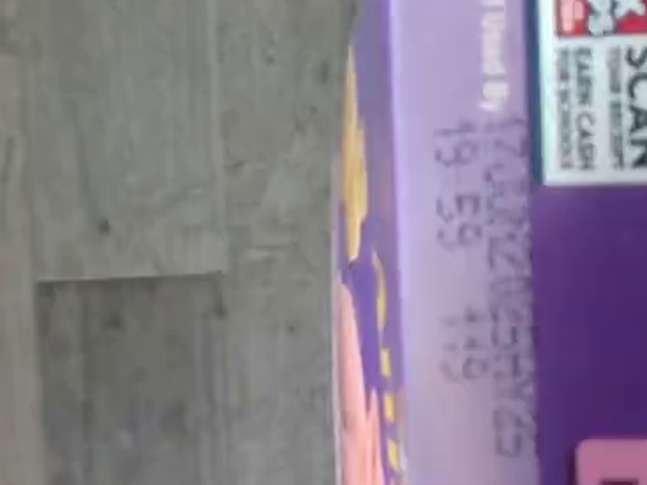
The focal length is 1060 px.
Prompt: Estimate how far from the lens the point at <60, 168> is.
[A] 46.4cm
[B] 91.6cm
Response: A

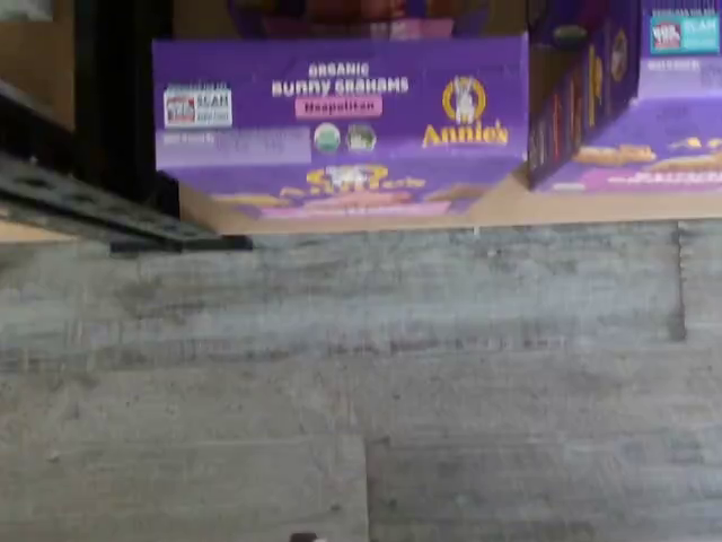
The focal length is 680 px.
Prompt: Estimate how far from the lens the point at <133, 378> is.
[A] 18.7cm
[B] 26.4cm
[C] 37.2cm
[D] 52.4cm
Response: D

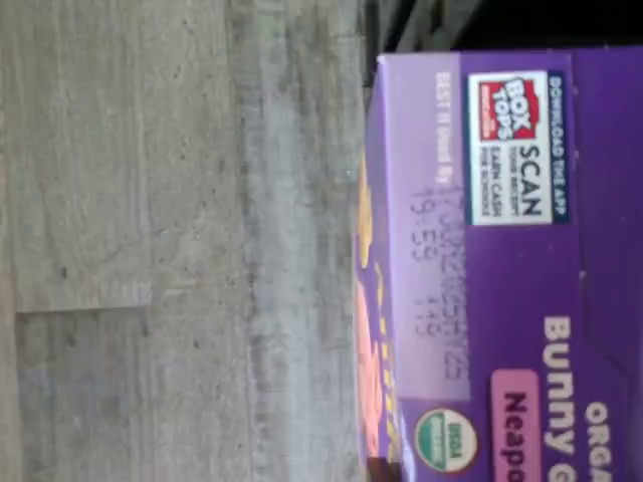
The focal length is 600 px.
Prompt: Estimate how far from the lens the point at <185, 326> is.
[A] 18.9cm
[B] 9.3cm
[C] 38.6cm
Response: C

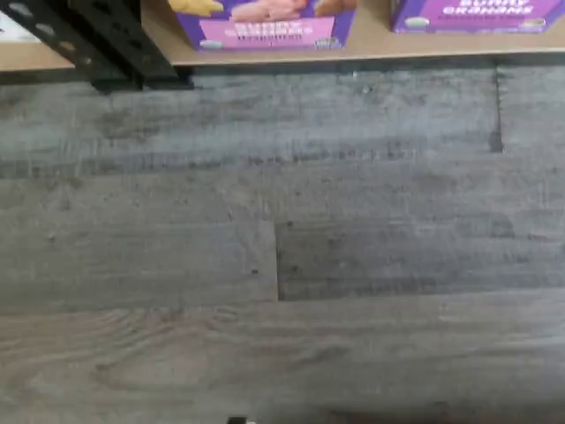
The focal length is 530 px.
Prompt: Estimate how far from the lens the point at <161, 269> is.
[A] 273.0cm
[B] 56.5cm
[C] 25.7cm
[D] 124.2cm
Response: B

